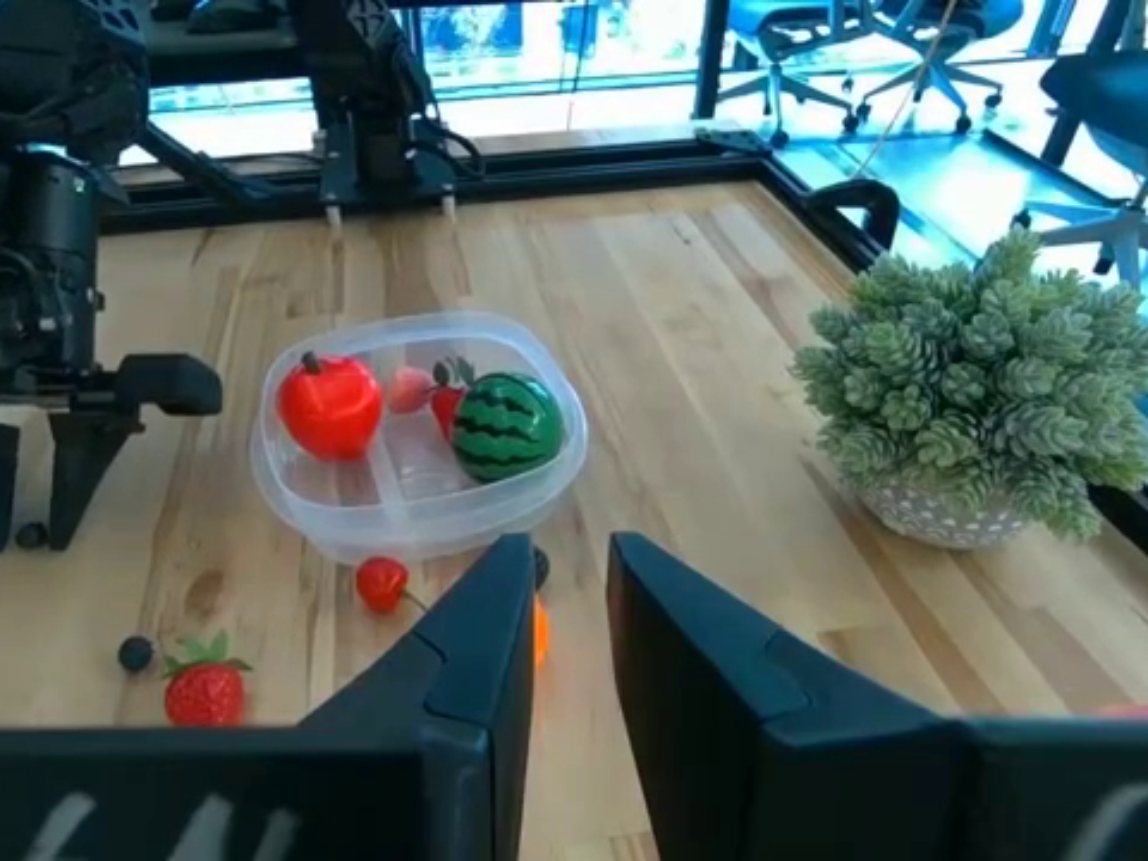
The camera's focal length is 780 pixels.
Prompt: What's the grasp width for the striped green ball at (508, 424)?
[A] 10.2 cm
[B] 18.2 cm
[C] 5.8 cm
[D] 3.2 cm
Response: C

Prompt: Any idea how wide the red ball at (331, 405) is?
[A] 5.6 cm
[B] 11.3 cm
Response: A

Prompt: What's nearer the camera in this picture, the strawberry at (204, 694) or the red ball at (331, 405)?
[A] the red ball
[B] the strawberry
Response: B

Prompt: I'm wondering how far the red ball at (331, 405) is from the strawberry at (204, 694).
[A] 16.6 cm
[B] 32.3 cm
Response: A

